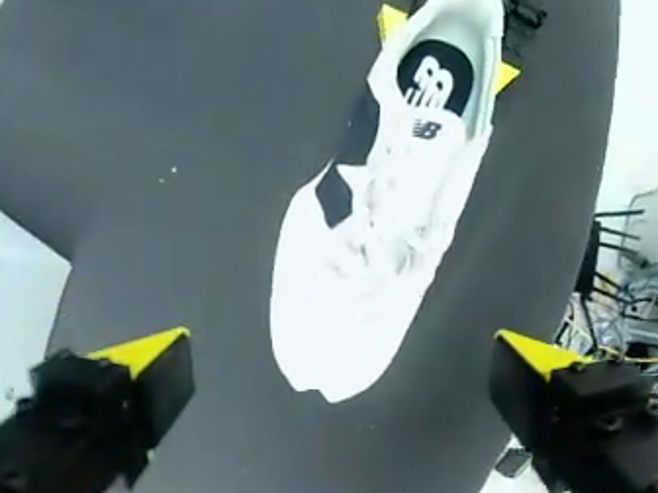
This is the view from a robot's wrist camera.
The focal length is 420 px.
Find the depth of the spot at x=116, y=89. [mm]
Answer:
320
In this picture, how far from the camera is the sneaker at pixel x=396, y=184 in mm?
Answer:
231
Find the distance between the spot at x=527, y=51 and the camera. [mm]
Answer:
325
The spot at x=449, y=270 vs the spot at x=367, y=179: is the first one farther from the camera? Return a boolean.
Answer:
True
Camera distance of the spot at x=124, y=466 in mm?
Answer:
69
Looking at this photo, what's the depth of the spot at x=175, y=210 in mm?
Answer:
316
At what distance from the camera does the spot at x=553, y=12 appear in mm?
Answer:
328
